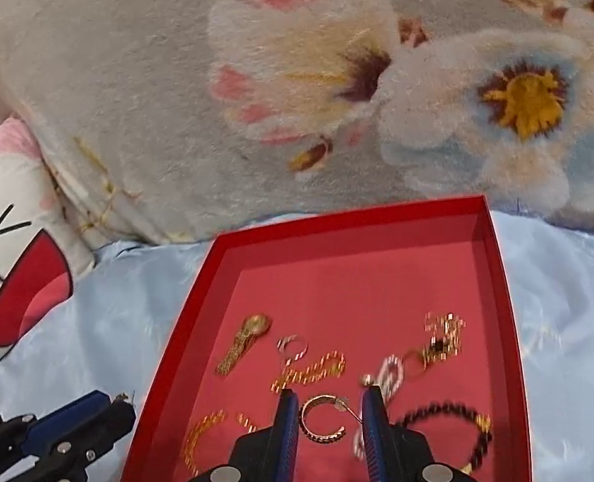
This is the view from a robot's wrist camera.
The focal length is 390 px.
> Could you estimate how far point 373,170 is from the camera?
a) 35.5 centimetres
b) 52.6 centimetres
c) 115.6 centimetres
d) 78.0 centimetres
a
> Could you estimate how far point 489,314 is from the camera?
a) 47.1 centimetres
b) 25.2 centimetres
b
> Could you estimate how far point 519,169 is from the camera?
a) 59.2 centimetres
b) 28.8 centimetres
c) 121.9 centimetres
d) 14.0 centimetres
b
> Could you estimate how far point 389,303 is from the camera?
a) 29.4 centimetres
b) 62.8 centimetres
a
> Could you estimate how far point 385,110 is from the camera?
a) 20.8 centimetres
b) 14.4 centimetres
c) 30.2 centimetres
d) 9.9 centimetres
c
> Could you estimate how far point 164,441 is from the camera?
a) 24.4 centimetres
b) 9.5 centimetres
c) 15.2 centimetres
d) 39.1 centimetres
a
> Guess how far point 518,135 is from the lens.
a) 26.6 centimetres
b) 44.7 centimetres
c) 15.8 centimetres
a
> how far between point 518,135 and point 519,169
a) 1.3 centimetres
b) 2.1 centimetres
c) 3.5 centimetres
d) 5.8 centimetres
c
